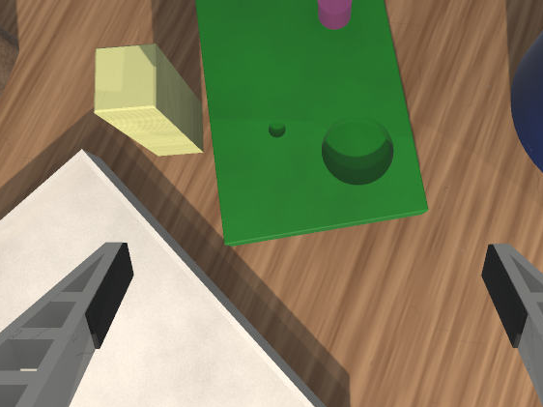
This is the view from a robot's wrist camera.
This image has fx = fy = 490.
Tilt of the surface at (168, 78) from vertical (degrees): 0
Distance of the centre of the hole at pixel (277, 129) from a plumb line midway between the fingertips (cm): 7.0
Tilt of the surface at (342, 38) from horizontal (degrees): 0
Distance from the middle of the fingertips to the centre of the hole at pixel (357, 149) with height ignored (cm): 5.9
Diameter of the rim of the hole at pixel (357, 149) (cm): 3.6
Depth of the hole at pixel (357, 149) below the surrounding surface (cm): 1.2
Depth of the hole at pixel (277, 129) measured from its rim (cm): 0.4
